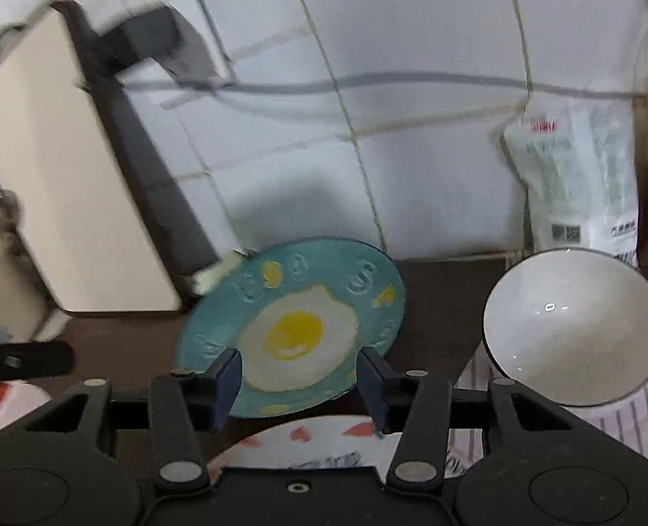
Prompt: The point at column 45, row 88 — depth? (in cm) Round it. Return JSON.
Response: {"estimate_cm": 31}

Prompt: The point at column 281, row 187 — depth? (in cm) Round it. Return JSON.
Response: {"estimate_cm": 37}

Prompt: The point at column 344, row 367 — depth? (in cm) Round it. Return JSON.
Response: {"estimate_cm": 29}

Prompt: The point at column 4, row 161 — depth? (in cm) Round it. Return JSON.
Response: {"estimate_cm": 39}

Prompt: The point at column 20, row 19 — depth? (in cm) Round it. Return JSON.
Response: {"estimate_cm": 28}

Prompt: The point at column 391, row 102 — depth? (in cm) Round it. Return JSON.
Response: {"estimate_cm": 29}

